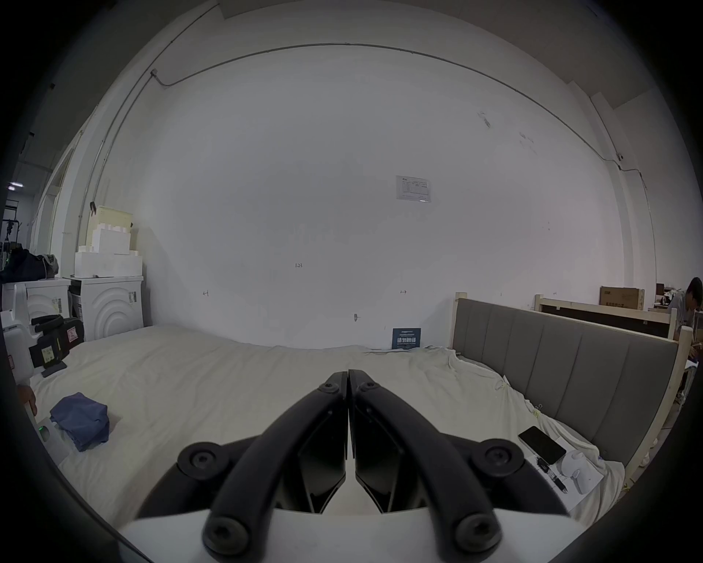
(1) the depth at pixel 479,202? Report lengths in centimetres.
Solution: 120.6
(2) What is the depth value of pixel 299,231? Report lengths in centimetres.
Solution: 117.5
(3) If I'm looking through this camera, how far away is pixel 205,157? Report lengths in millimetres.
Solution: 1130
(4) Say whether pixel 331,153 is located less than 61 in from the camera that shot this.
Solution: yep
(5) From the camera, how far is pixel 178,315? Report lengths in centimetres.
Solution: 115.4
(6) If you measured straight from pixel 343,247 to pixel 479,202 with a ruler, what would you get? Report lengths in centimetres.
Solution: 99.6
